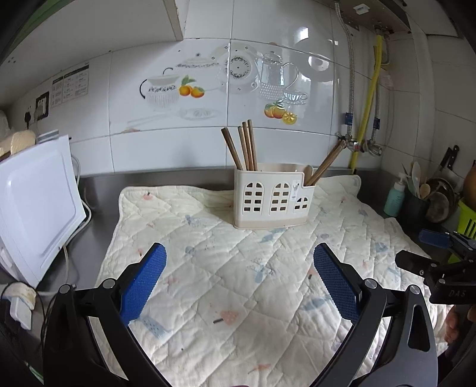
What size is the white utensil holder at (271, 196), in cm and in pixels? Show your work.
Physical size: about 15.5 cm
Edge pixels: (273, 228), (274, 163)
Size in the image = sqrt((274 - 273)^2 + (228 - 163)^2) = 65 px
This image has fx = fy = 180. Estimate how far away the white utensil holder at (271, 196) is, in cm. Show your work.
Distance from the camera = focal length * physical size / size in the image = 180 * 15.5 / 65 = 42.9 cm
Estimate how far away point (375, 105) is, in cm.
46.7
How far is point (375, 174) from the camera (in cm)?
60.0
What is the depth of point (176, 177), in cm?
46.1
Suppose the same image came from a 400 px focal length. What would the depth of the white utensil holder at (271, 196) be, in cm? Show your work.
Distance from the camera = focal length * physical size / size in the image = 400 * 15.5 / 65 = 95.4 cm
